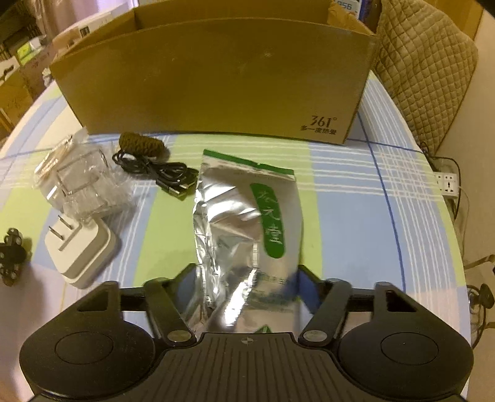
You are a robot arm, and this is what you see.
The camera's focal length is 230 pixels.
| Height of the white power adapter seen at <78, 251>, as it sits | 3.6 centimetres |
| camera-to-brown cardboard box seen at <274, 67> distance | 16.2 centimetres |
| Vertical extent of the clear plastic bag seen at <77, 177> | 4.5 centimetres |
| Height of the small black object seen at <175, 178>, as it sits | 1.8 centimetres |
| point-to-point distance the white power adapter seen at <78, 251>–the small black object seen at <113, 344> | 13.9 centimetres |
